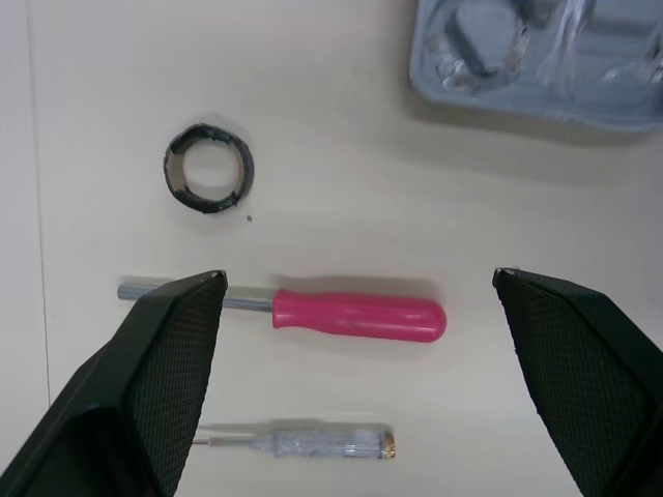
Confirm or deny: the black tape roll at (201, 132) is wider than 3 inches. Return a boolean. False
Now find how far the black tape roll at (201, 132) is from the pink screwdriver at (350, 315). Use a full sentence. In the real scene, the pink screwdriver at (350, 315) and the black tape roll at (201, 132) are separated by 5.0 inches, point to point.
